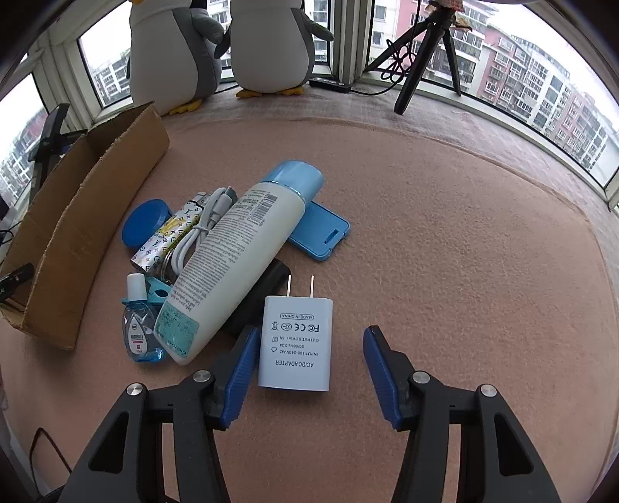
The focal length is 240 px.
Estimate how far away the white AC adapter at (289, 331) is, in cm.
11.5
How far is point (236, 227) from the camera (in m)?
0.126
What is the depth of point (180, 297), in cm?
11.0
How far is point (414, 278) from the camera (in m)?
0.149
